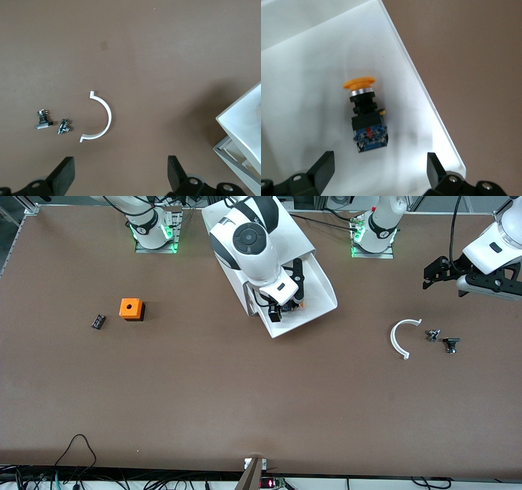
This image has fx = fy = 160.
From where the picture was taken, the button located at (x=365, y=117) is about one hundred eighty-nine millimetres away.
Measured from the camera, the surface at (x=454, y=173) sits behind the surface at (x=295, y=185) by ninety-six millimetres.
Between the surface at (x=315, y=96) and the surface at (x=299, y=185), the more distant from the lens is the surface at (x=315, y=96).
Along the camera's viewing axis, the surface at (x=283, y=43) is two hundred twenty-five millimetres out.
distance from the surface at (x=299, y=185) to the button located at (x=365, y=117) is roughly one hundred millimetres
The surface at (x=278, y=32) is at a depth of two hundred fourteen millimetres.
